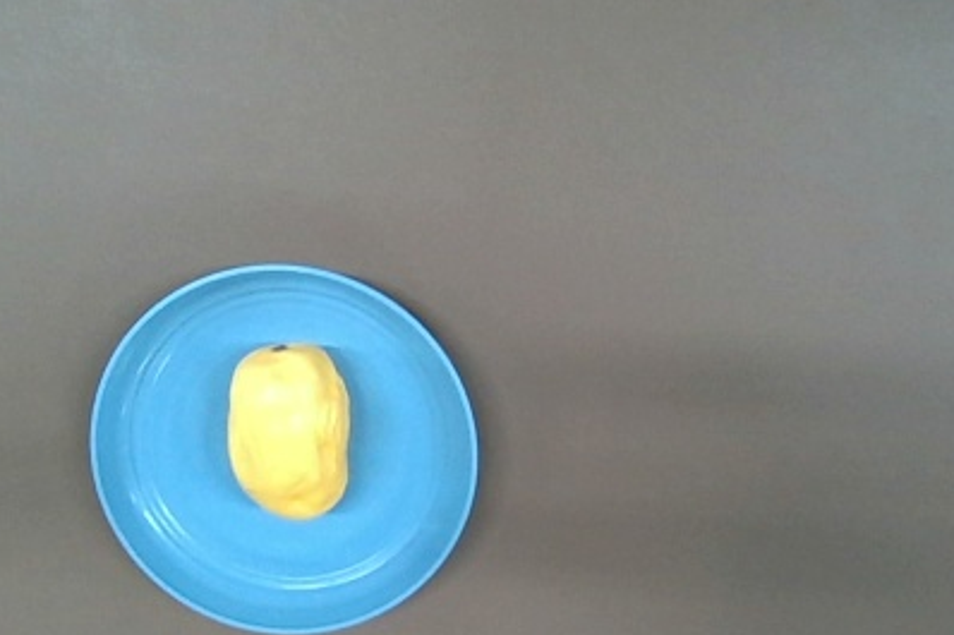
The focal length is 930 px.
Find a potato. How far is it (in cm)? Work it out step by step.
Position in the image: (291, 432)
Edges: (288, 346), (288, 516)
Size in pixels = 516 - 346 = 170 px
Actual size ≈ 8.4 cm
Depth = focal length × actual size / size in pixels = 930 × 8.4 / 170 = 46.0 cm
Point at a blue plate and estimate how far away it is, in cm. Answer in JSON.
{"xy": [399, 525], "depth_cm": 49.5}
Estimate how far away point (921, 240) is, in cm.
46.5
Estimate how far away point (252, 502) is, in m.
0.497
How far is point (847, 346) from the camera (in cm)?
47.9
